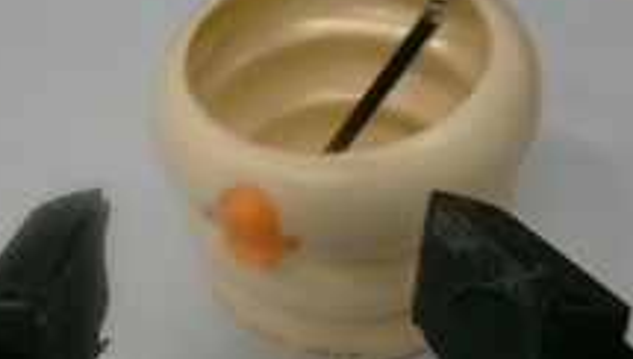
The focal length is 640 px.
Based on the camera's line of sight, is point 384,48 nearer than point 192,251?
Yes

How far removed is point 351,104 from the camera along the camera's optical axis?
23.1 centimetres

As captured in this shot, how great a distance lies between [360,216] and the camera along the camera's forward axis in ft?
0.49

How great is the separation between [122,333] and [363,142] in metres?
0.11

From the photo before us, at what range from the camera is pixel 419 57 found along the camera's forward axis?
0.694 feet

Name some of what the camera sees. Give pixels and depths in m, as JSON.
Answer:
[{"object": "pot", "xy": [348, 160], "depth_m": 0.146}, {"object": "stick", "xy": [416, 27], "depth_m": 0.192}]

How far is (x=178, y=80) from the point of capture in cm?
16.7

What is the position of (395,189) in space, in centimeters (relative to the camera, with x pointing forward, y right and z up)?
(14.9, 1.7, -0.2)

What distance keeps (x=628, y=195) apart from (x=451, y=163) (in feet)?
0.43

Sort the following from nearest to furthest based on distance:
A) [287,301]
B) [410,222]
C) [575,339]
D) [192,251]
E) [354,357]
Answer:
[575,339] < [410,222] < [287,301] < [354,357] < [192,251]

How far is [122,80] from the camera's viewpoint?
0.32 m

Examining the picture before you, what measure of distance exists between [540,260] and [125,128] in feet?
0.81

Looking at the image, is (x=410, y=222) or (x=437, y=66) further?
(x=437, y=66)

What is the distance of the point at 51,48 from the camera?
0.34m

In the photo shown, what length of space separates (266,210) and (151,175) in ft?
0.47

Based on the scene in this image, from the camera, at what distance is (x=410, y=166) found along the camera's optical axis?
149 mm

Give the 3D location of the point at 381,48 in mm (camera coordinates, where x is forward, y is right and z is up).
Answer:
(217, 20, 42)

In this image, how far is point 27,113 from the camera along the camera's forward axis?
30.8 centimetres
